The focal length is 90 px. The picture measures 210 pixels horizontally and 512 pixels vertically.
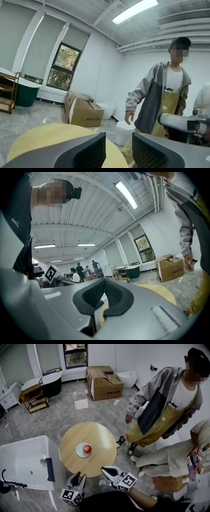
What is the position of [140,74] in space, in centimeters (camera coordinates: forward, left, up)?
(250.6, -108.0, 30.7)

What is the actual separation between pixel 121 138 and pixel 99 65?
2480 mm

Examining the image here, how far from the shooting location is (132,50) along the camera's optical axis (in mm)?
3153

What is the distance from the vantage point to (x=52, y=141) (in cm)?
40.2

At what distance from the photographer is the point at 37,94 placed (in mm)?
2375

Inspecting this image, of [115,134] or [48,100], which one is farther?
[48,100]

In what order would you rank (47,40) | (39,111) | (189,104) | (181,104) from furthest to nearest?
(47,40) → (39,111) → (189,104) → (181,104)

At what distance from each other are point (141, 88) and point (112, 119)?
2432mm

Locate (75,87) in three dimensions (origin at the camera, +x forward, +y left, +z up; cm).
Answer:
(296.8, 100.9, -9.9)

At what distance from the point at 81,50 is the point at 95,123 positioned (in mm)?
2417

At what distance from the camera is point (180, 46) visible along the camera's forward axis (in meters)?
0.547

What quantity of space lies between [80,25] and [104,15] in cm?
111.1

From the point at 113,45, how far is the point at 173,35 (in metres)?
2.241

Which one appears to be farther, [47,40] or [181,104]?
[47,40]

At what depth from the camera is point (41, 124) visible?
1.440 metres

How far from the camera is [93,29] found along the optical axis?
2.929 meters

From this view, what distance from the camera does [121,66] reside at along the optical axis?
3.467m

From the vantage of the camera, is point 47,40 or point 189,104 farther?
point 47,40

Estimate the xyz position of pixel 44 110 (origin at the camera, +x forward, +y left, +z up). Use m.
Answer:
(1.979, 1.559, -0.639)

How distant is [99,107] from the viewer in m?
2.210

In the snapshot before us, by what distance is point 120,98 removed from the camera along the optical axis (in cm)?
292.2

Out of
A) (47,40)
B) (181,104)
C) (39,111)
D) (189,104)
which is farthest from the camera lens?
(47,40)

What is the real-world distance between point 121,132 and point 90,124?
32.07 inches
